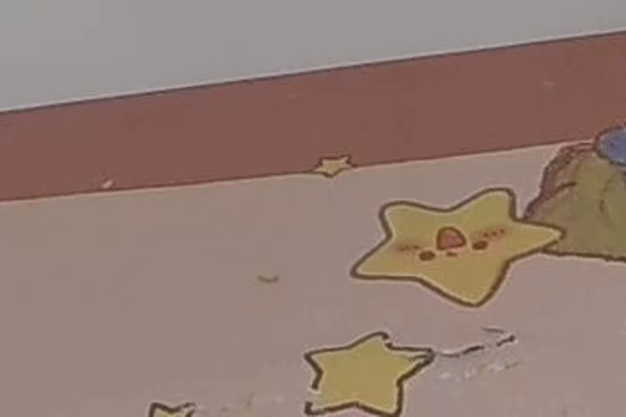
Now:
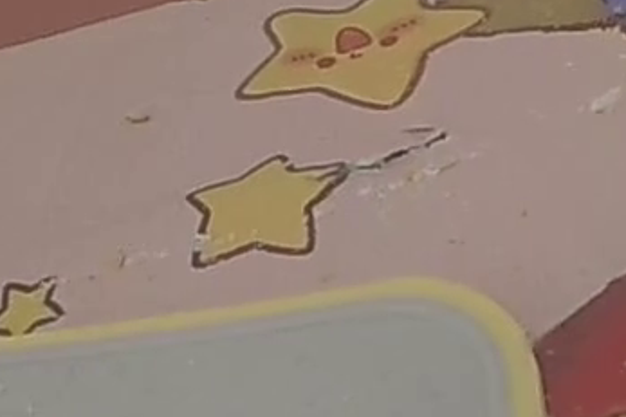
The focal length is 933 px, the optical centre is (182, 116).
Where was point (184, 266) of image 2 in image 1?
[297, 412]
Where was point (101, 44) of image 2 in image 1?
[239, 201]
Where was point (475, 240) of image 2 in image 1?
out of view
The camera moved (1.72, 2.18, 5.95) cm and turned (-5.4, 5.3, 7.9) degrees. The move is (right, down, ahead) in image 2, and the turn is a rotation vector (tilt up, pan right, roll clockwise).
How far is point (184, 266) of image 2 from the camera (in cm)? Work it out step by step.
In image 1: (297, 412)
Lens distortion: too large to triangulate
Estimated depth ~ 19.5 cm
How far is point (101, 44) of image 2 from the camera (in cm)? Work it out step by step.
In image 1: (239, 201)
Lens distortion: small
Without the rotation = (239, 201) rotated by (5.4, -5.3, -7.9) degrees = (158, 110)
Shift in y = 110 - 44 = 66 px
Pixels from centre = 110 - 116 = -6 px
Depth = (focal length * move down - pixels from centre * move ahead) / shift = (933 * 2.18 - (-6) * 5.95) / 66 = (2033.94 - (-35.7)) / 66 = 2069.64 / 66 = 31.4 cm
